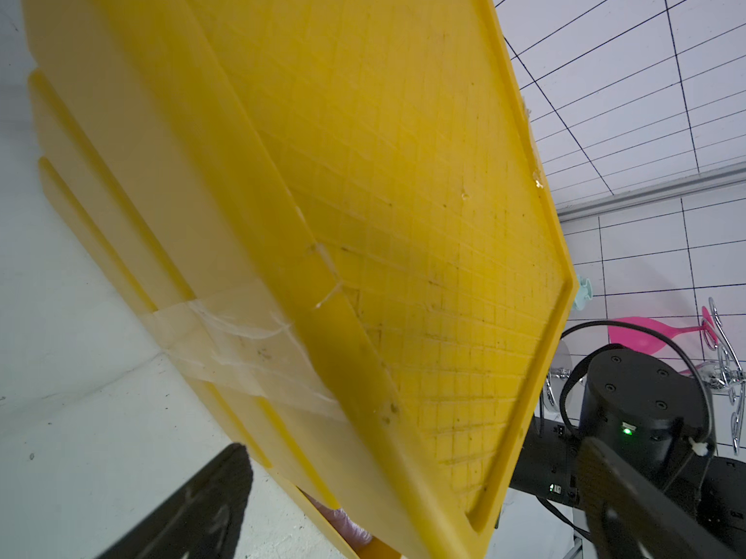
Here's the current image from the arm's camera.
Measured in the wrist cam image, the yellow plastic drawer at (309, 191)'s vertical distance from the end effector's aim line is 6 cm up.
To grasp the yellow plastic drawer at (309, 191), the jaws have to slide left.
